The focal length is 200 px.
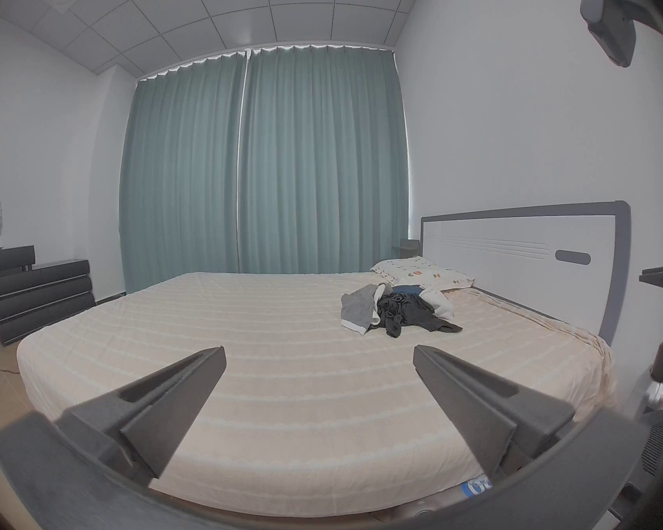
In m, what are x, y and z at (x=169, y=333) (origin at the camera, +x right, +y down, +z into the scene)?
(-0.559, 0.252, 0.574)

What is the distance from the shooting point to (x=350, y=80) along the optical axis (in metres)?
1.68

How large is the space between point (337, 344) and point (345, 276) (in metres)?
0.95

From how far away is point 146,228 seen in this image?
1762 millimetres

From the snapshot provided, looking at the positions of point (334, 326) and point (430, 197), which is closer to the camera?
point (334, 326)

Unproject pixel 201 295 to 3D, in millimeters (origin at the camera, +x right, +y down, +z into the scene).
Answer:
(-709, 178, 995)

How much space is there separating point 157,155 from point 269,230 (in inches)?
63.78

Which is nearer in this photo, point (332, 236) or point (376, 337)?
point (376, 337)

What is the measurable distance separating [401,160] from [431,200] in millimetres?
645

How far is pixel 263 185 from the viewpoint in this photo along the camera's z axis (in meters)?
1.81

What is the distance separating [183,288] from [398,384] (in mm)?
1294

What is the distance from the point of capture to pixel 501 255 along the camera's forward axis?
0.84 m

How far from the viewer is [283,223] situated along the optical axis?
74.72 inches

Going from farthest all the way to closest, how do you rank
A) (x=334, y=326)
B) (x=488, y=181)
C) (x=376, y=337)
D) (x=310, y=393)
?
(x=488, y=181) → (x=334, y=326) → (x=376, y=337) → (x=310, y=393)

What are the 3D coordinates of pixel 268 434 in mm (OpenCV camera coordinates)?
(-107, 305, 295)

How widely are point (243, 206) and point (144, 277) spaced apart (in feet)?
5.06

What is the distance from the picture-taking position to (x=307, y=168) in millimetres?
1824

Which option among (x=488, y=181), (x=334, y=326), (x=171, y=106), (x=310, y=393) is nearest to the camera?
(x=310, y=393)

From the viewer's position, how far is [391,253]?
2.09 metres

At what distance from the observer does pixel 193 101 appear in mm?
1551

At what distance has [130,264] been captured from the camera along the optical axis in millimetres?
1813

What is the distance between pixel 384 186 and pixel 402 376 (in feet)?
6.04

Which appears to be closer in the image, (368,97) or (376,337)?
(376,337)
